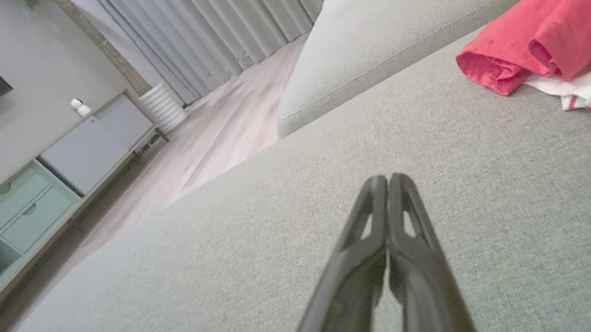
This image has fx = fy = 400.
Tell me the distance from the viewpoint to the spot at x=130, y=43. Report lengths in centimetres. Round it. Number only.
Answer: 414
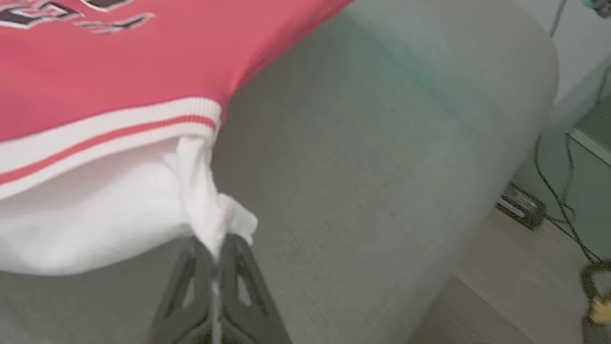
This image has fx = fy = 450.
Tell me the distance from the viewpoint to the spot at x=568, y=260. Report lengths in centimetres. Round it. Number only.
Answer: 113
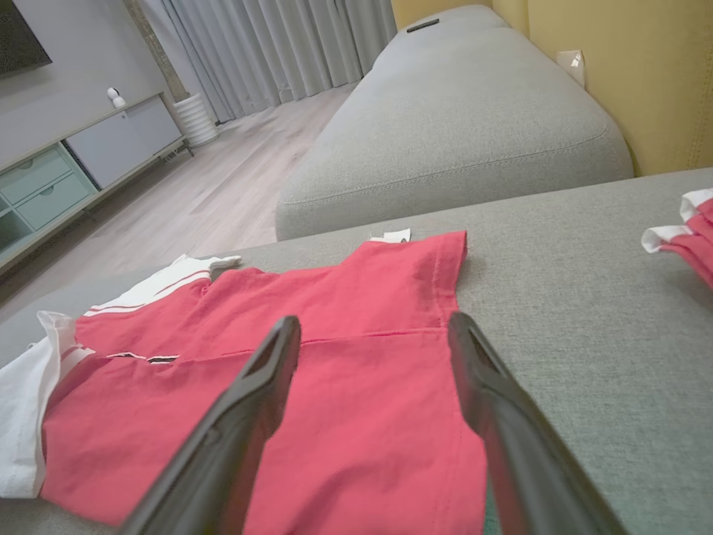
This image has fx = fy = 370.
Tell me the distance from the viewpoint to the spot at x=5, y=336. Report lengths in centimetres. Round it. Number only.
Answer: 46
